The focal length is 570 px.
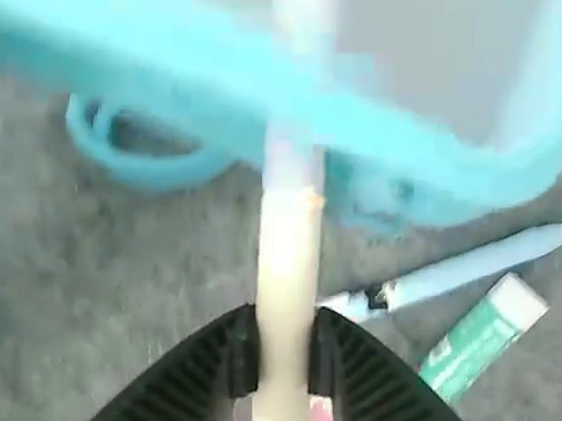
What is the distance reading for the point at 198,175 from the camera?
0.21 meters

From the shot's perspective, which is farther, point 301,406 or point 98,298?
point 98,298

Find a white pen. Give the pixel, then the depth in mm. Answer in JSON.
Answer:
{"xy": [286, 248], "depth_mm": 128}

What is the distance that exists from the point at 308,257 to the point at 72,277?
0.427 feet

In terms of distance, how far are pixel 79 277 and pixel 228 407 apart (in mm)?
139

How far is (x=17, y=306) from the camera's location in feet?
0.76

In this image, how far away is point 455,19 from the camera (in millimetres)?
191

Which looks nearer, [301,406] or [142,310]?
[301,406]

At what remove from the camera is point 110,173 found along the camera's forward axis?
214mm

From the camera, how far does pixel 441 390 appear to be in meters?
0.22

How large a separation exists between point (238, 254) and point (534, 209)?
0.11 m

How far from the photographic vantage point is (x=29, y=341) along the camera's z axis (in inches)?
9.25

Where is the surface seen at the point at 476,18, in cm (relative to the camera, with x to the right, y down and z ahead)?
(6.5, -6.4, 19.0)

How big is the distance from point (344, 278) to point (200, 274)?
5.6 centimetres

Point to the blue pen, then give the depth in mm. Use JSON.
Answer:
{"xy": [477, 263], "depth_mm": 211}

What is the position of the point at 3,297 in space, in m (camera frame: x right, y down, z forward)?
(-0.108, 0.034, 0.230)

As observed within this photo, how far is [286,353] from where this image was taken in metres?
0.13

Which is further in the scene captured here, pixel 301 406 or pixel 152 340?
pixel 152 340

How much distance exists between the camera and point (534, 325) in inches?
8.74
